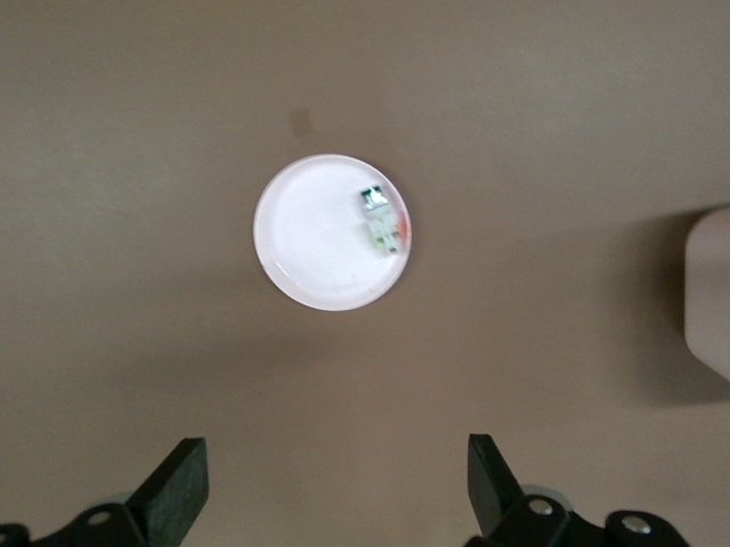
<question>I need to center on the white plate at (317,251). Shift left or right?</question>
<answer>left</answer>
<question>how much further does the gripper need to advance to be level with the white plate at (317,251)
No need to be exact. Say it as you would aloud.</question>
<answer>thirty-nine centimetres</answer>
